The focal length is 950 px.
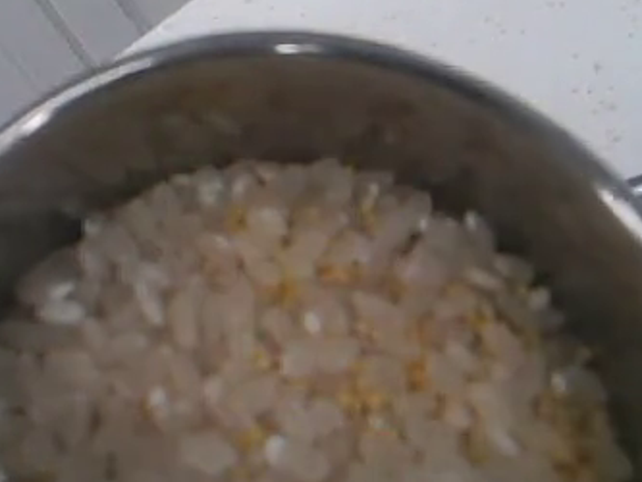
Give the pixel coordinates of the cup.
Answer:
(282, 128)

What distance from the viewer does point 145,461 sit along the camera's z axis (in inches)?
3.26

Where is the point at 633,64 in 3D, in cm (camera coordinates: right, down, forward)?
(11.7, -6.7, 36.6)

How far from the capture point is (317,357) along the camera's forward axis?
0.287 ft

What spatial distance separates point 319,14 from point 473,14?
2.79 inches

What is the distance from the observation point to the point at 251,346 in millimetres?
88

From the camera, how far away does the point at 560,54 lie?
37.9 centimetres

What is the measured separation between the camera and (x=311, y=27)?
1.431 feet

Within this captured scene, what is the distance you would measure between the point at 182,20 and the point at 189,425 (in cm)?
39.6

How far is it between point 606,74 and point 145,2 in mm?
638

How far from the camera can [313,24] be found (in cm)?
42.9

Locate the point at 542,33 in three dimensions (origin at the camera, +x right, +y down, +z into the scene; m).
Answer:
(0.089, -0.084, 0.387)

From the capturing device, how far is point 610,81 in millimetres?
365

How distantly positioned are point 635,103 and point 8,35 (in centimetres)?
65.6

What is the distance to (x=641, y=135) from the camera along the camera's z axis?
13.74 inches
